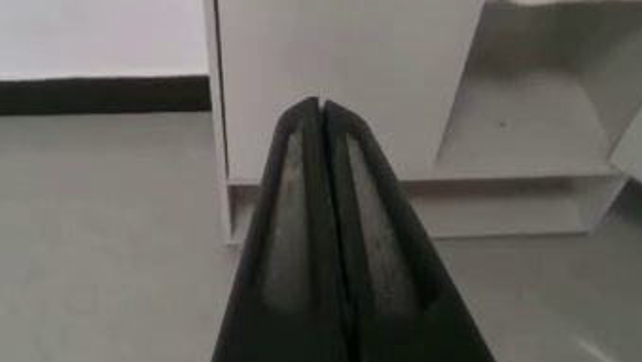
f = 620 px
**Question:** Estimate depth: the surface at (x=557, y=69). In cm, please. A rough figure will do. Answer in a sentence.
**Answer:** The depth of the surface at (x=557, y=69) is 105 cm.

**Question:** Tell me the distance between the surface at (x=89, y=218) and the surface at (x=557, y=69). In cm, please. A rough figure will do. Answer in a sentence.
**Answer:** From the surface at (x=89, y=218) to the surface at (x=557, y=69) it is 80 cm.

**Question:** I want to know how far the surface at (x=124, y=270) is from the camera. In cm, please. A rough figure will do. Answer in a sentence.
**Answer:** The picture puts the surface at (x=124, y=270) at a depth of 93 cm.

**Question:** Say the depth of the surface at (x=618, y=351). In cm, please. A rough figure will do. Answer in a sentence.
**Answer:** From where the picture was taken, the surface at (x=618, y=351) is about 94 cm away.

